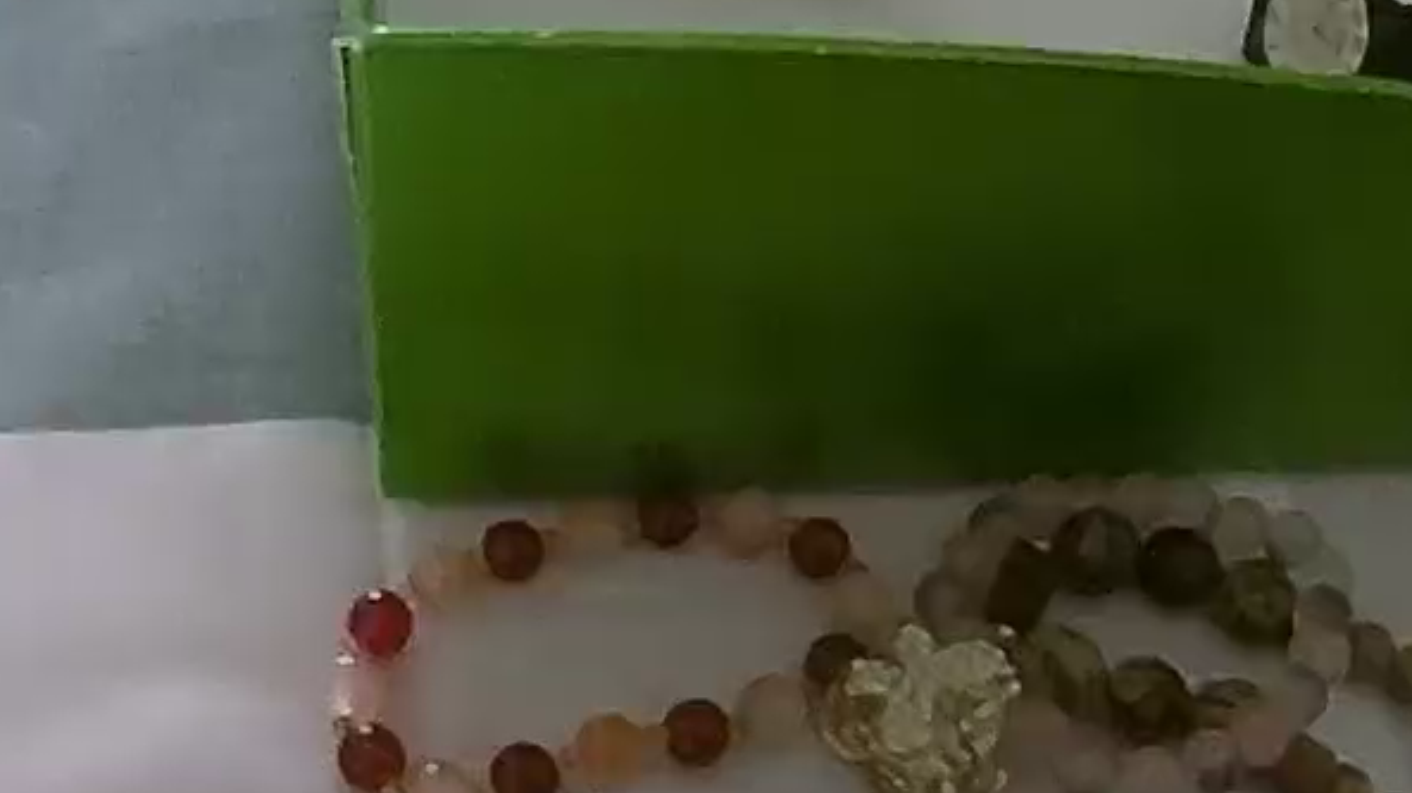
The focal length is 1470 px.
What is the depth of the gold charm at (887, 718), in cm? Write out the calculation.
Real size ≈ 2.0 cm
Endpoints: (827, 706), (1000, 741)
Size in the image = √((1000 − 827)² + (741 − 706)²) = 177 px
Distance = focal length × real size / size in the image = 1470 × 2.0 / 177 = 16.6 cm
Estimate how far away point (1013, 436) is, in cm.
18.8
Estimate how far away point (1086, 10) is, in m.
0.27
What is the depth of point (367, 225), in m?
0.14
